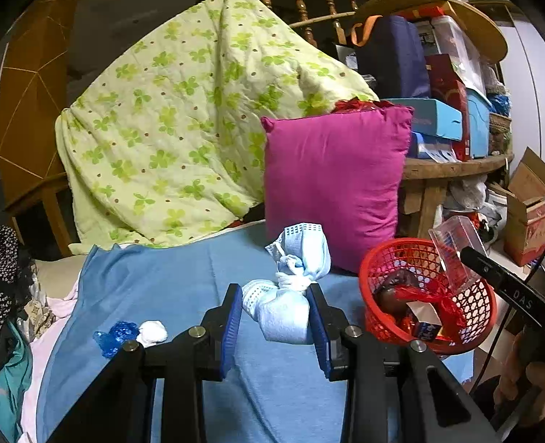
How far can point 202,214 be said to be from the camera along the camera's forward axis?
0.921 metres

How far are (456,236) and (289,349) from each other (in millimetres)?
305

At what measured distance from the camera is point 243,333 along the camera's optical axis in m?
0.368

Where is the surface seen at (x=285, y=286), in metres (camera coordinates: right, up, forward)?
(0.007, -0.036, 0.120)

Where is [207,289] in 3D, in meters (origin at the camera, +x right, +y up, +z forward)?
(-0.160, -0.165, 0.510)

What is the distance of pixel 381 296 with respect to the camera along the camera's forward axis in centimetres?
31.5

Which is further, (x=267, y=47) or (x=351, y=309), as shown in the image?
(x=267, y=47)

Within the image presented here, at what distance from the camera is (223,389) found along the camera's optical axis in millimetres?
265

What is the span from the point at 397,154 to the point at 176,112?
0.966 metres

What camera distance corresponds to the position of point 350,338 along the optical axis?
68 mm

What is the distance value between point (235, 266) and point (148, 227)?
19.30 inches

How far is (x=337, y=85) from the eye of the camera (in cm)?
59.5

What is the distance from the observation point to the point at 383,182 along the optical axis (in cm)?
37.5

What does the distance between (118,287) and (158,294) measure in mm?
184

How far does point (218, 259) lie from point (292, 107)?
0.547 m

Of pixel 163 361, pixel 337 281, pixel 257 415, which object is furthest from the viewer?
pixel 337 281

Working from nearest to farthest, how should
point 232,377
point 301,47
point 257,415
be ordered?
point 257,415 → point 232,377 → point 301,47

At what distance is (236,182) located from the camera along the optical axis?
990 millimetres

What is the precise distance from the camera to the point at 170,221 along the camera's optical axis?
868 mm

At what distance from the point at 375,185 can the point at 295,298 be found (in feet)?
1.136

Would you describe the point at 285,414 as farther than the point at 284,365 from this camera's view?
No

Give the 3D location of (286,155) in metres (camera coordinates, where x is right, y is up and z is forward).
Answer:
(0.033, 0.152, 0.502)

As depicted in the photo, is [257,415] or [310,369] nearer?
[257,415]
